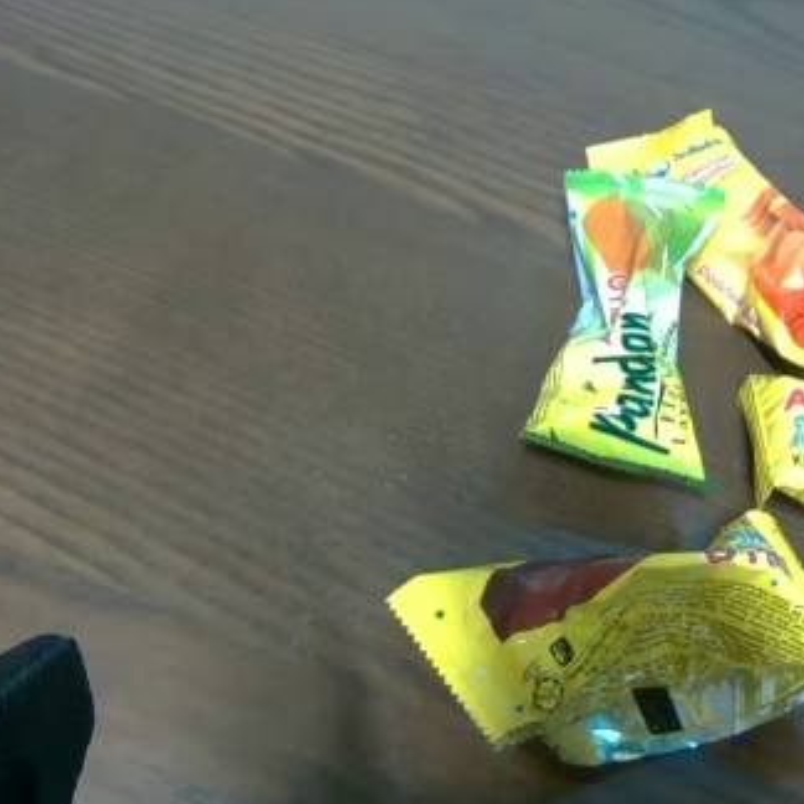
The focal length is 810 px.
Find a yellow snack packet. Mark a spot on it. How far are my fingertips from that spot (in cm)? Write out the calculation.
Where the fingertips would meet: at (444, 682), depth ~ 9.5 cm
Yellow snack packet: at (626, 656), depth ~ 18.1 cm
Forward = object depth - fingertip depth = 18.1 - 9.5 = 8.6 cm
Right of the fingertips ~ 4.0 cm
Down from the fingertips ~ 2.5 cm
Straight-line distance = sqrt(forward**2 + right**2 + down**2) = sqrt(8.6**2 + 4.0**2 + 2.5**2) = 9.8 cm
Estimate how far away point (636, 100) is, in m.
0.379
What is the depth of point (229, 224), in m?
0.294
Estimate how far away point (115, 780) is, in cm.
18.2
